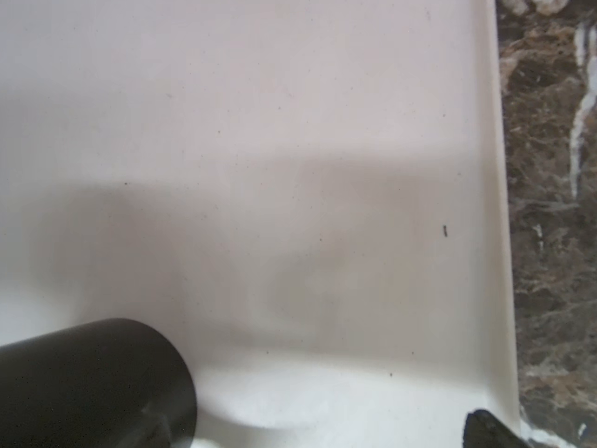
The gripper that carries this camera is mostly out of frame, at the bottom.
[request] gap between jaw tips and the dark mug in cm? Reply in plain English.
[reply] The distance from the fingertips to the dark mug is 8.1cm.
